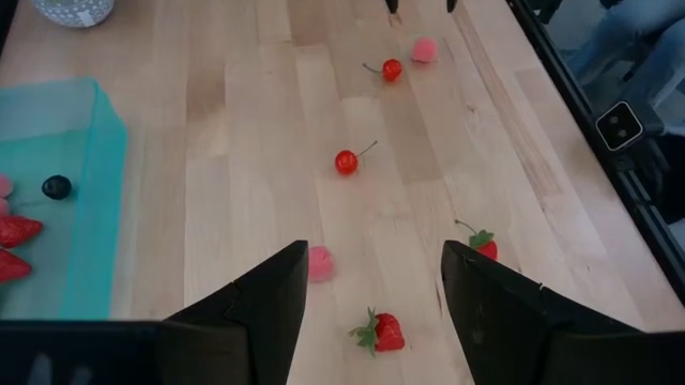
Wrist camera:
Q1. Suppose the robot spins its wrist half a turn around the camera's viewing axis. Would the pink berry at (319,255) then appear left or right of the red strawberry at (19,228)?
A1. left

Q2. If a marble started at the dark berry at (58,185) and rolled straight toward the right edge of the photo, would it cross the photo's centre line?
A2. yes

Q3. Suppose the red strawberry at (19,228) got nudged directly away from the pink berry at (319,255). Would it move to the right or left in the image?
A3. left

Q4. In top-left-origin pixel coordinates, would checking whether the y of the pink berry at (319,255) is below the y of the dark berry at (58,185) numerically return true?
A4. no

Q5. If I slice the image with a vertical cut through the gripper, which piece, right or left, would contain the dark berry at (58,185)?
A5. left

